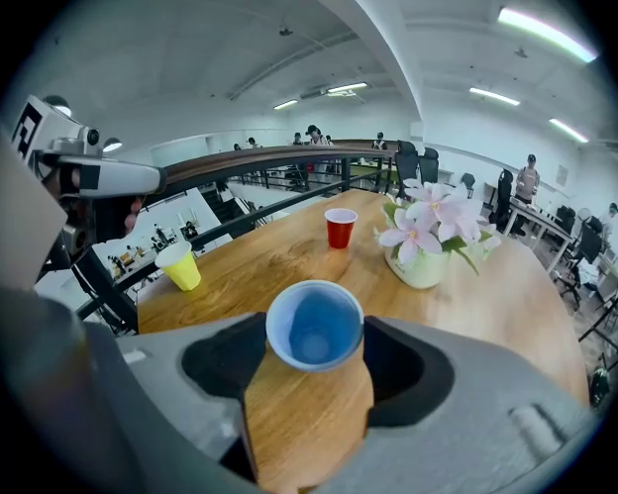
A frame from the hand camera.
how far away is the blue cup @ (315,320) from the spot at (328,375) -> Around 108 millimetres.
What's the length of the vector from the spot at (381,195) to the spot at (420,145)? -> About 5238 millimetres.
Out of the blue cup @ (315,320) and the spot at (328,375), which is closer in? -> Going with the blue cup @ (315,320).
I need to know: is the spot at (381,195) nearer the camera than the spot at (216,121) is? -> Yes
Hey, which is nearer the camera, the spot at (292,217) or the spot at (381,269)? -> The spot at (381,269) is closest.
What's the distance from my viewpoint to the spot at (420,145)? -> The spot at (420,145) sits about 3575 millimetres away.
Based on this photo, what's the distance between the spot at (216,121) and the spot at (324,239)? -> About 6456 millimetres, straight-line.
